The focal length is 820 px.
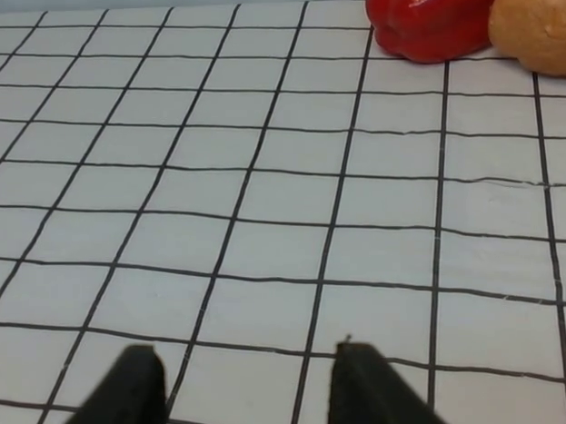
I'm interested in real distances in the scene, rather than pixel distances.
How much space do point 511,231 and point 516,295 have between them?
0.04 m

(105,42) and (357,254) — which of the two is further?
(105,42)

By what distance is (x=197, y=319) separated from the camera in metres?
0.33

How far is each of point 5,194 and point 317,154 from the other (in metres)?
0.16

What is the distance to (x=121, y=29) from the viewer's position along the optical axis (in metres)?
0.53

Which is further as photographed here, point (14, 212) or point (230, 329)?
point (14, 212)

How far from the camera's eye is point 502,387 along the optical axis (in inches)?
11.59

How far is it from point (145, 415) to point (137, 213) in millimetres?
294

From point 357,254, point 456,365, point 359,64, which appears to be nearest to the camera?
point 456,365

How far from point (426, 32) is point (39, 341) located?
0.855 ft

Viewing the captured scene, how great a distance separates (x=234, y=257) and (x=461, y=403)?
0.12 metres

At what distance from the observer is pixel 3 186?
1.332 feet

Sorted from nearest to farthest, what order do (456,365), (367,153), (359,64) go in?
(456,365) → (367,153) → (359,64)

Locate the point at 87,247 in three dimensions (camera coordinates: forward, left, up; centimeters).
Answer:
(36.6, 8.8, -1.6)

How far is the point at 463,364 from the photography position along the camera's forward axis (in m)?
0.30

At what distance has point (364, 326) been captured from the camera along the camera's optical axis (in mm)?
320

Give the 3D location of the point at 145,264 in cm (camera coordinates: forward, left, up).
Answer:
(35.4, 6.0, -2.3)

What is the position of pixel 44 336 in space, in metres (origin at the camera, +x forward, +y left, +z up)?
(0.326, 0.096, -0.050)

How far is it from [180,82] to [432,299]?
0.22m

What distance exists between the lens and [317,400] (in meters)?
0.29

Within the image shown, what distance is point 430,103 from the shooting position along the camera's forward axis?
436 millimetres

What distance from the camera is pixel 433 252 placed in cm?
34.9
